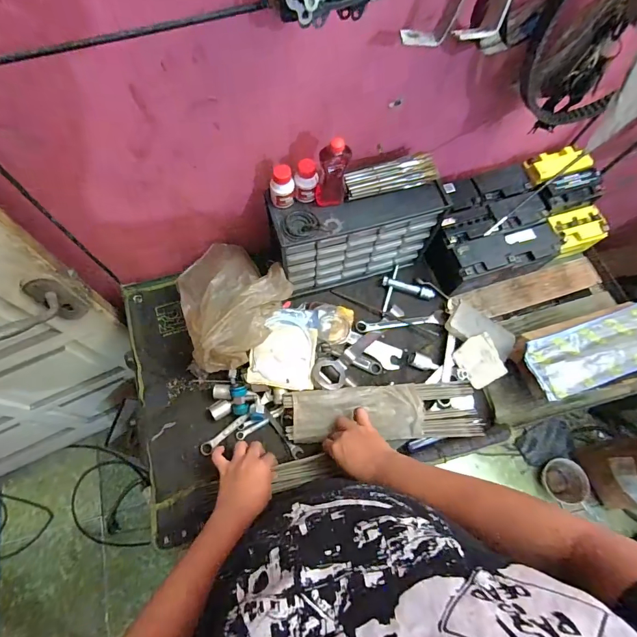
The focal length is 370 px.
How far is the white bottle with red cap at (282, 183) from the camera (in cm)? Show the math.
Edges: (283, 163), (280, 208)
Actual size ≈ 7.3 cm
Size in the image = √((283 - 280)² + (208 - 163)²) = 45 px
Depth = focal length · actual size / size in the image = 370 · 7.3 / 45 = 60.0 cm
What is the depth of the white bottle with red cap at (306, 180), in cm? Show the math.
Edges: (306, 158), (306, 203)
Actual size ≈ 7.4 cm
Size in the image = 203 - 158 = 45 px
Depth = focal length · actual size / size in the image = 370 · 7.4 / 45 = 60.8 cm
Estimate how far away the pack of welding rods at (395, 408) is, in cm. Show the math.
Edges: (287, 431), (481, 420)
Actual size ≈ 34.5 cm
Size in the image = √((481 - 287)² + (431 - 420)²) = 194 px
Depth = focal length · actual size / size in the image = 370 · 34.5 / 194 = 65.8 cm
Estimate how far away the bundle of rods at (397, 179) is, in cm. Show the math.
Edges: (345, 186), (436, 166)
Actual size ≈ 15.8 cm
Size in the image = √((436 - 345)² + (186 - 166)²) = 93 px
Depth = focal length · actual size / size in the image = 370 · 15.8 / 93 = 62.9 cm
